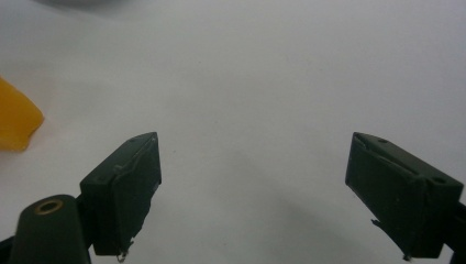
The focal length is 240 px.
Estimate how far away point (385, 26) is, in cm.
20.6
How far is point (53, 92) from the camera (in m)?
0.168
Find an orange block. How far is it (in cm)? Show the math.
Pixel: (15, 123)
Opposite edges: (21, 92), (21, 151)
Apparent span = 151 − 92 = 59 px
Real span ≈ 3.5 cm
Distance from the camera = focal length × real span / apparent span = 240 × 3.5 / 59 = 14.2 cm
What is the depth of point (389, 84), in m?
0.172
